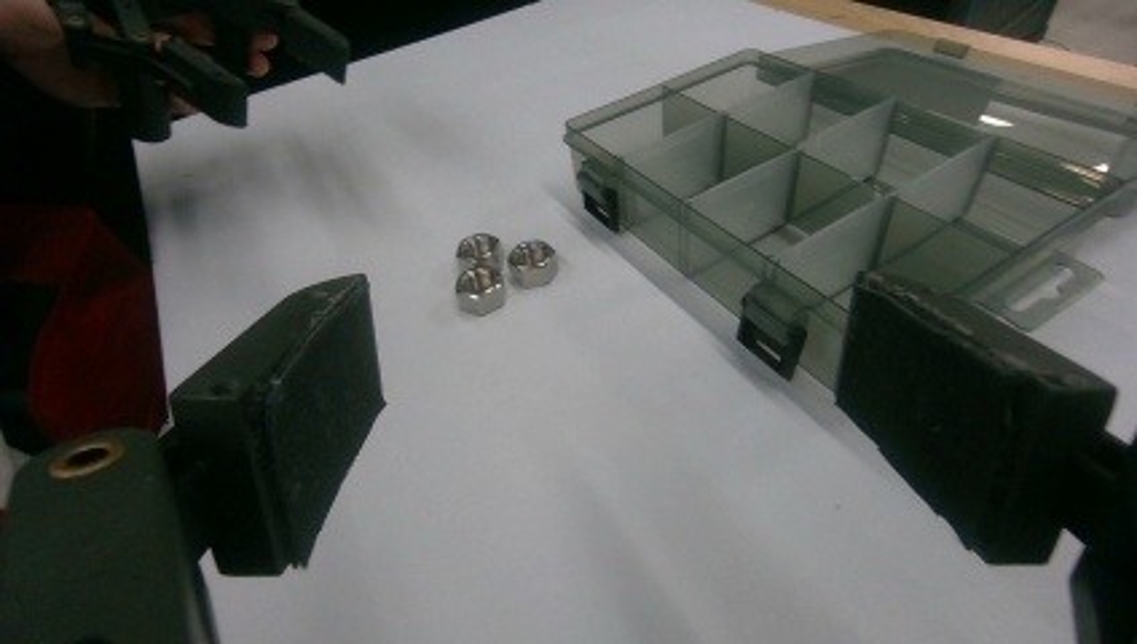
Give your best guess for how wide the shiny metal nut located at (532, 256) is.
0.9 in
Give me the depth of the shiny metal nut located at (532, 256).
11.0 in
